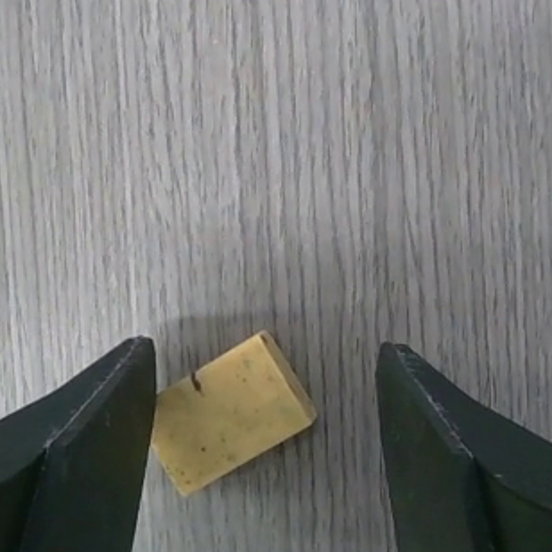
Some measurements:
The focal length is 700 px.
The physical width of the tan block at 244,404 comes out to 2.1 cm.
The real-world length of the tan block at 244,404 comes to approximately 3.3 cm.
